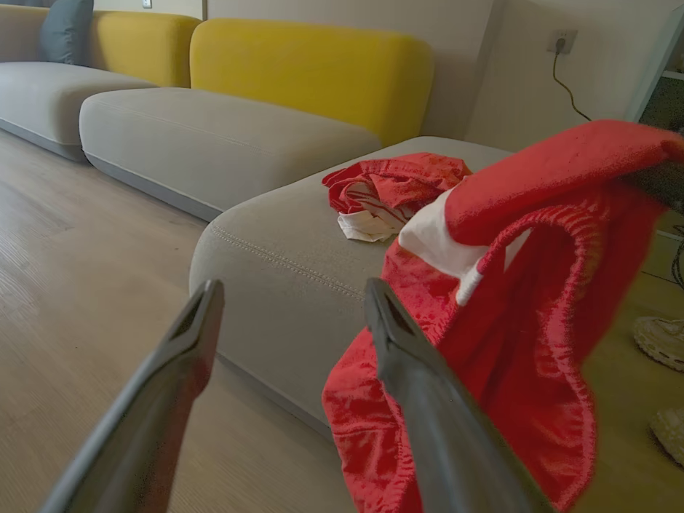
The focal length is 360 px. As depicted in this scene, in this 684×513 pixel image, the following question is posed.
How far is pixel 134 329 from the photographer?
2.483 ft

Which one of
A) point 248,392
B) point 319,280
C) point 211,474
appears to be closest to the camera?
point 319,280

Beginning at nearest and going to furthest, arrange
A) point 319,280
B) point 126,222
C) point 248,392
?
1. point 319,280
2. point 248,392
3. point 126,222

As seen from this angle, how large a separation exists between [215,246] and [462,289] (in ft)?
1.44

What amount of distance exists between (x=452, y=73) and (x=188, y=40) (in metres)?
1.22

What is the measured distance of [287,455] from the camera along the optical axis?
0.59m

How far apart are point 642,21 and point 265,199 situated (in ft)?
4.91

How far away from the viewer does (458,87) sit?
133.7 centimetres

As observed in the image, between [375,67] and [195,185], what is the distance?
0.72m

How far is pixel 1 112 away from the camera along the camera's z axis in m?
1.52

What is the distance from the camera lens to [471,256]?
7.13 inches

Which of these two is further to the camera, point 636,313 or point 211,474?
point 636,313

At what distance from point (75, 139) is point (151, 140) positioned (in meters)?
0.58

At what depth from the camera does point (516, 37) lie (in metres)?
1.41

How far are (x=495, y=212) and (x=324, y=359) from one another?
370 mm

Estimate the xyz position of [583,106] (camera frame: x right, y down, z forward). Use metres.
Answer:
(0.915, -0.571, 1.399)

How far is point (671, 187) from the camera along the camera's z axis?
0.431 feet

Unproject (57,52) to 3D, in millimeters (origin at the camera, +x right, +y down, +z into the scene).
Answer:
(-1611, -1158, 1773)

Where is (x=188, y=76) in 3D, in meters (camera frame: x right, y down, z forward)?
(-0.760, -0.895, 1.656)

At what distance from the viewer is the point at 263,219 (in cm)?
54.0

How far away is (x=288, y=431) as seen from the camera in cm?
62.9

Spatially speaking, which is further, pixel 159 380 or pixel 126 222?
pixel 126 222
